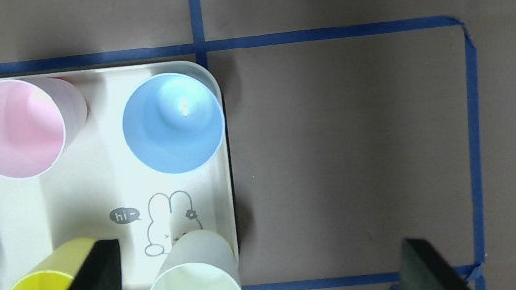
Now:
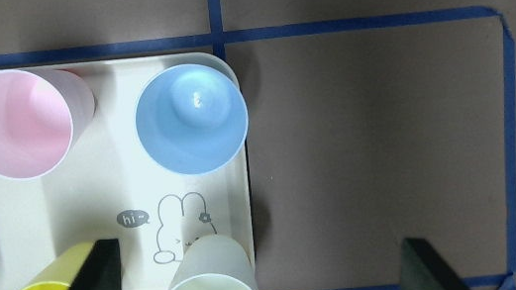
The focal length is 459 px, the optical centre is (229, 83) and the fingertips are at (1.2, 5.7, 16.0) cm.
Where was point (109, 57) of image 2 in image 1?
[100, 66]
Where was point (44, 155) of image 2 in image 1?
[40, 157]
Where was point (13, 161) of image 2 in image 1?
[12, 163]
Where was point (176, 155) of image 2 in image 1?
[161, 156]
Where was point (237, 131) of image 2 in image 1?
[216, 134]
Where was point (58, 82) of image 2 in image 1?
[52, 90]
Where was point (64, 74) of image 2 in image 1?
[58, 82]
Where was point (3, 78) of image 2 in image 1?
[2, 86]
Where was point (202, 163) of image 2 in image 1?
[185, 164]
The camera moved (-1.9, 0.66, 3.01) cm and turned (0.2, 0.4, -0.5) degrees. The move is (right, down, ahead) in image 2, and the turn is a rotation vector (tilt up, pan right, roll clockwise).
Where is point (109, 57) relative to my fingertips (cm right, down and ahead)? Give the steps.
In image 1: (100, 66)
Lens distortion: small
Corrected for the turn = (100, 66) rotated by (-0.2, -0.4, 0.5) degrees = (97, 66)
Shift in x = 97 − 109 = -12 px
Pixels from centre = 97 − 229 = -132 px
Depth = (focal length × move right − pixels from centre × move ahead) ÷ shift = (459 × (-1.9) − (-132) × 3.01) ÷ (-12) = (-872.1 − (-397.32)) ÷ (-12) = -474.78 ÷ (-12) = 39.6 cm
Right of the camera = (x − centre x) × depth ÷ focal length = (109 − 229) × 39.6 ÷ 459 = -10.4 cm
Down from the camera = (y − centre y) × depth ÷ focal length = (57 − 83) × 39.6 ÷ 459 = -2.2 cm
From the fingertips = (right, down, depth) − fingertips = (-10.4, -2.2, 39.6) − (1.2, 5.7, 16.0) = (-11.6, -7.9, 23.6) cm
If I closed now, would that point be between the fingertips? no
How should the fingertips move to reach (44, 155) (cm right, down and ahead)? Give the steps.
In image 1: (40, 157)
Lens distortion: small
Corrected for the turn = (40, 157) rotated by (-0.2, -0.4, 0.5) degrees = (35, 157)
Shift in x = 35 − 44 = -9 px, too small to triangulate
Estimated depth ≈ 34.7 cm
Right of the camera = (x − centre x) × depth ÷ focal length = (44 − 229) × 34.7 ÷ 459 = -14.0 cm
Down from the camera = (y − centre y) × depth ÷ focal length = (155 − 83) × 34.7 ÷ 459 = 5.4 cm
From the fingertips = (right, down, depth) − fingertips = (-14.0, 5.4, 34.7) − (1.2, 5.7, 16.0) = (-15.2, -0.3, 18.7) cm
If I closed now, would that point be between the fingertips? no
